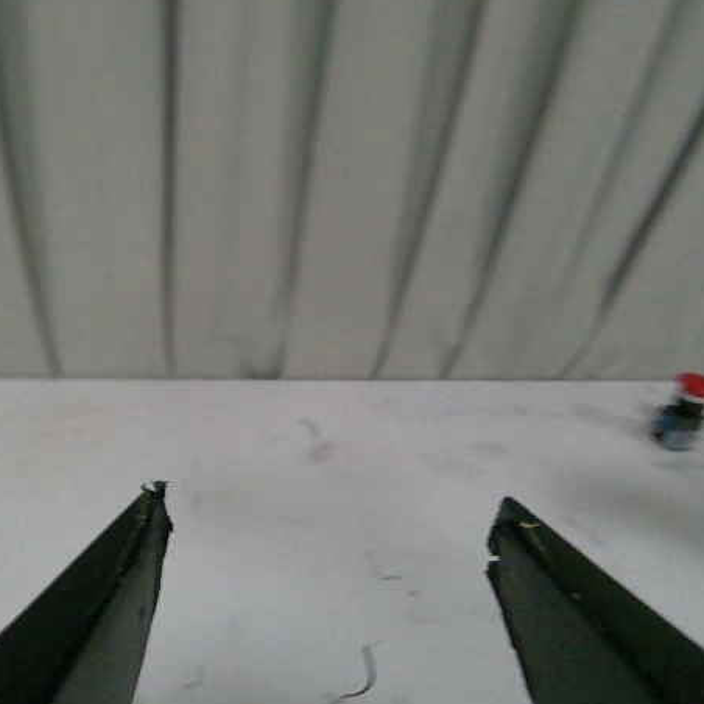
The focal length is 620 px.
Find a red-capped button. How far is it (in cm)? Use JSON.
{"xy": [686, 410], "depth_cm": 61.8}
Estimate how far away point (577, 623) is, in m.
0.076
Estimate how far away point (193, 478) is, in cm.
56.2
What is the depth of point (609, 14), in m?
0.483
